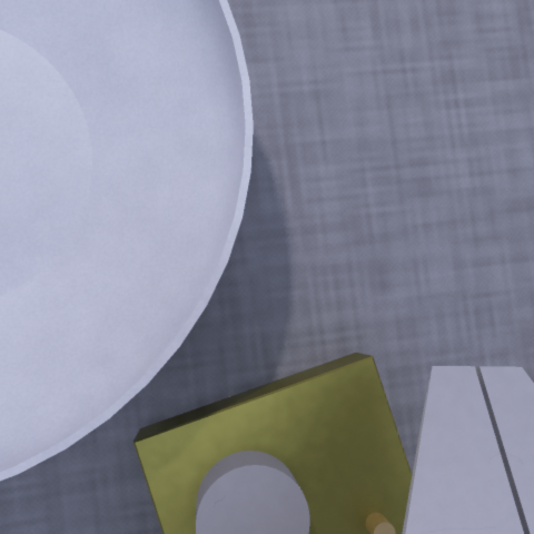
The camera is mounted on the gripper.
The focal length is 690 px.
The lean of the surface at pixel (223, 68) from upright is 21°.
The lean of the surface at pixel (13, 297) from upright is 69°.
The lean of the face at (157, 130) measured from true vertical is 61°.
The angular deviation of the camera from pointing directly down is 7°.
